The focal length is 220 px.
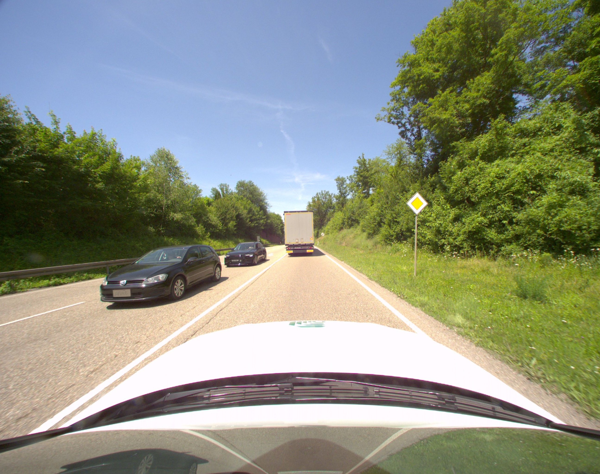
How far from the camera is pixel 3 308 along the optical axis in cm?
572

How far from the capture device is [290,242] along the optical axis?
62.4 ft

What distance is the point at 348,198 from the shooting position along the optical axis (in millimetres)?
69352

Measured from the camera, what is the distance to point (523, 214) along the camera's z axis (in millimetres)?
7599

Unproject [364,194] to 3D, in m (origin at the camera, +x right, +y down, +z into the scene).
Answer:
(10.84, -7.32, 40.59)

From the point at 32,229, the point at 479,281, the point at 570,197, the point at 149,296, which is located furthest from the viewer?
the point at 32,229

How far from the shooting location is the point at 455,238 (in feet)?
35.0

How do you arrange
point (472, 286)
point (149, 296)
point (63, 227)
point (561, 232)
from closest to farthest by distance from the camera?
1. point (149, 296)
2. point (472, 286)
3. point (561, 232)
4. point (63, 227)

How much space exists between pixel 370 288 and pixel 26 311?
857 centimetres

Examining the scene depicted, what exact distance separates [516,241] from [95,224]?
2310 cm

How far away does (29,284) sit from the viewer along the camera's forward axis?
9201 mm

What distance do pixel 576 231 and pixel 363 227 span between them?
19985 millimetres

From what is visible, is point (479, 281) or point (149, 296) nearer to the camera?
point (149, 296)

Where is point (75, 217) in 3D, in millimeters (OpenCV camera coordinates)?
(-14317, -1109, 14063)

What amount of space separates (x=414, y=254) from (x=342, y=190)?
151ft

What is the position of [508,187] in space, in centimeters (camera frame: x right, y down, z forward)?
(786, -185, 865)

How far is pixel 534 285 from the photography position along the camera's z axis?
476 cm

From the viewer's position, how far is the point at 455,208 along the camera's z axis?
11.7 meters

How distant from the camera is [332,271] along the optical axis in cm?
988

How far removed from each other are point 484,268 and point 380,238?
437 inches

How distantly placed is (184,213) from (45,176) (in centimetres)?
1213

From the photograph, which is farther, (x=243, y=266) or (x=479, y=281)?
(x=243, y=266)

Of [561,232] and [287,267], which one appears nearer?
[561,232]
